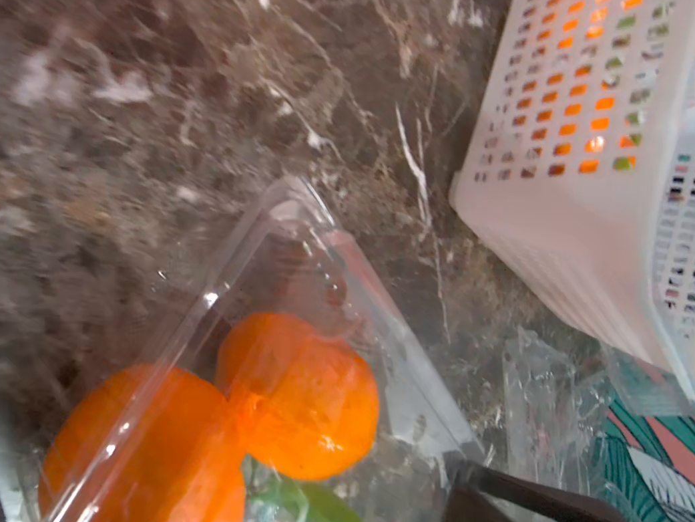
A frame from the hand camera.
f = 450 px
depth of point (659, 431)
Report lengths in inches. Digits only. 31.8
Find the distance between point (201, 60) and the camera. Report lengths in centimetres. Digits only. 15.8
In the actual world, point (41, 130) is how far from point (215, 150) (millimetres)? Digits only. 66
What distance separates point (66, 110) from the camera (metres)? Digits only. 0.121
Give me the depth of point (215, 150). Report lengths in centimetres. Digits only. 16.9
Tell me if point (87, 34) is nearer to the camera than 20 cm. yes
